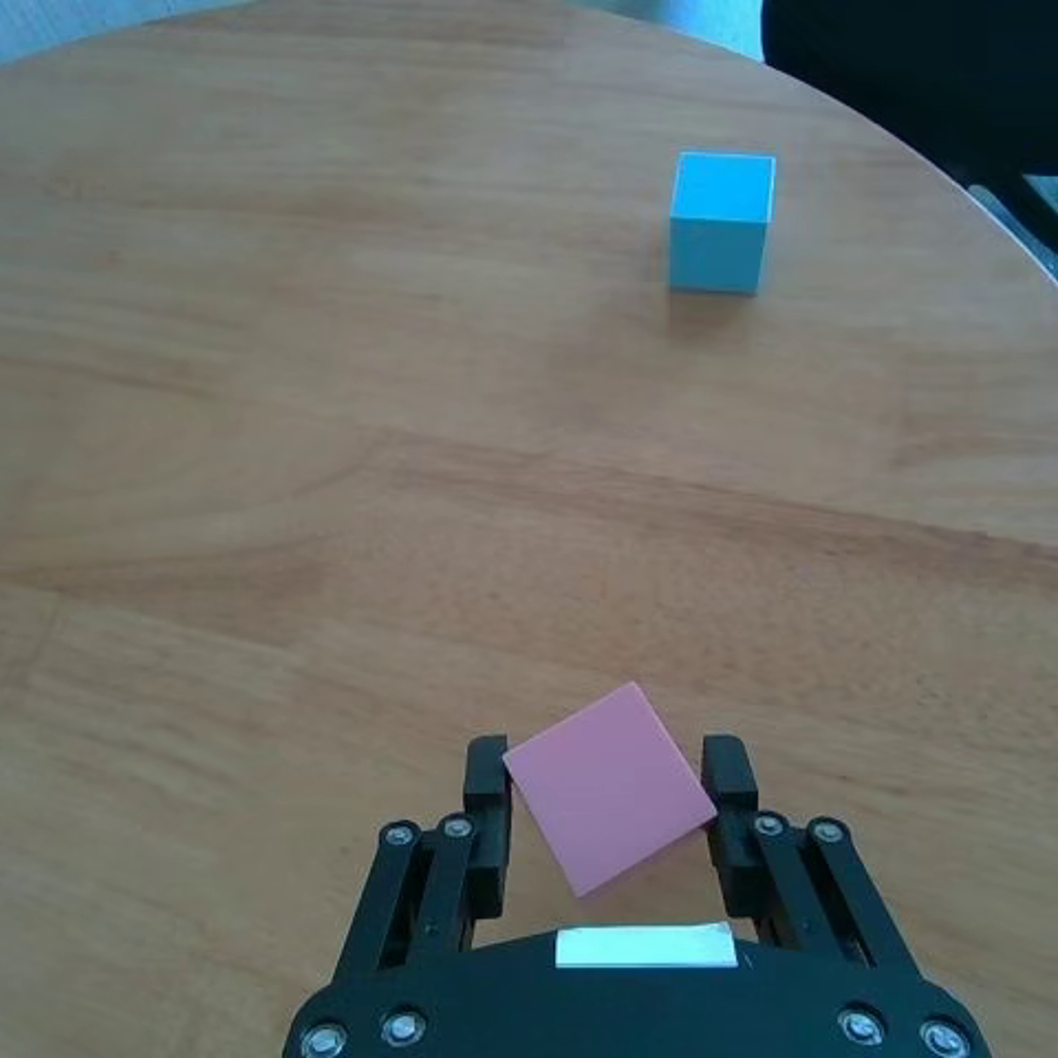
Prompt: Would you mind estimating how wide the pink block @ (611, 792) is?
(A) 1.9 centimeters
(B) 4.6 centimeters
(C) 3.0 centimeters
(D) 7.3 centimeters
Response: (C) 3.0 centimeters

